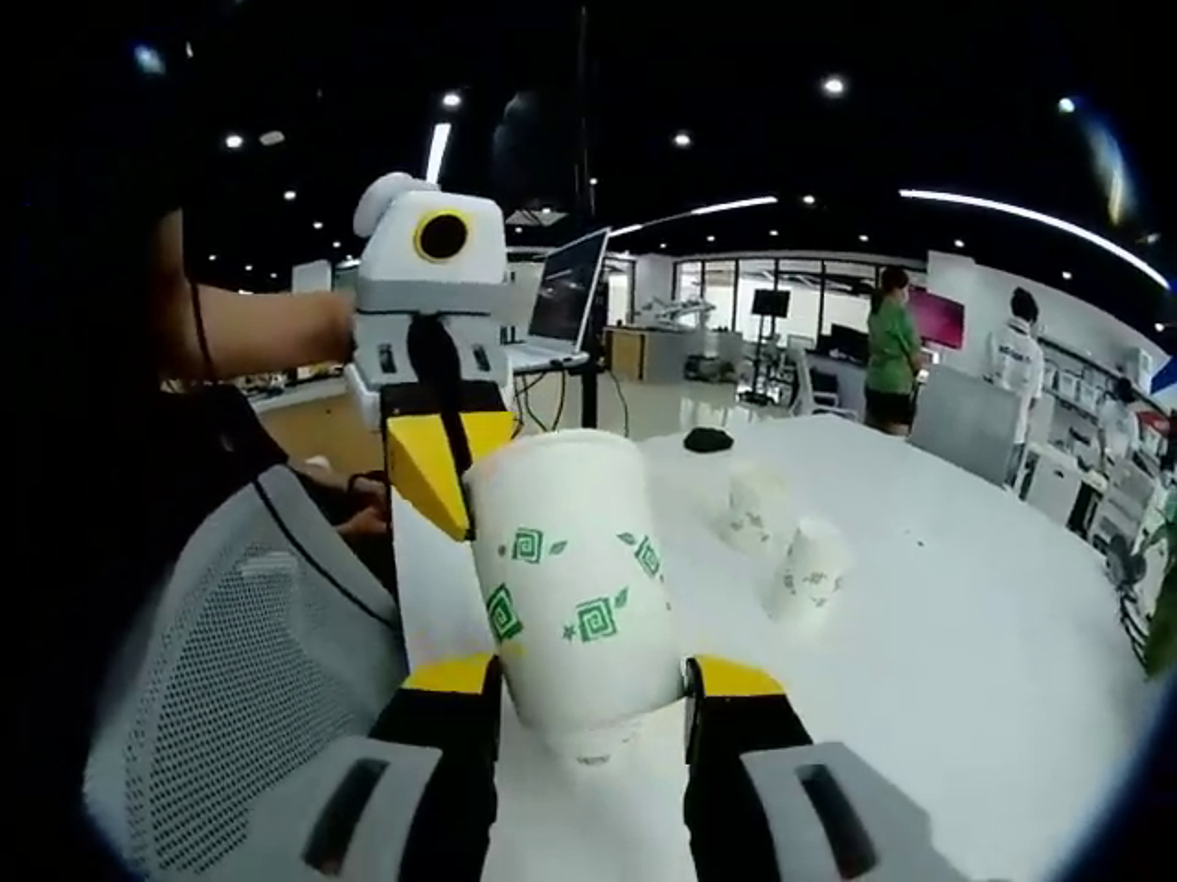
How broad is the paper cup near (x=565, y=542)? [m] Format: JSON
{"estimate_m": 0.053}
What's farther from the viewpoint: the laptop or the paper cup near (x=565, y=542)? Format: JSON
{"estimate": "laptop"}
